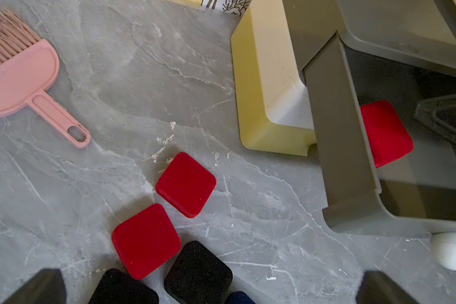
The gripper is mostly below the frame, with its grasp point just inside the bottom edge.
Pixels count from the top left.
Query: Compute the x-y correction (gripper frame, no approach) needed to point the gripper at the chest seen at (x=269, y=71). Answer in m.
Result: Right by 0.078 m, down by 0.045 m
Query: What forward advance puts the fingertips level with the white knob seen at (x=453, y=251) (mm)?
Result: Approx. 109 mm
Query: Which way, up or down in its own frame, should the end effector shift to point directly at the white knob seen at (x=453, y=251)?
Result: Down
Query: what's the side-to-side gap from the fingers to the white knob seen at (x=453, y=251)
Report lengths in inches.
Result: Right by 7.6 in
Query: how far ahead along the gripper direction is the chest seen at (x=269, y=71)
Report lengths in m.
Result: Approx. 0.300 m
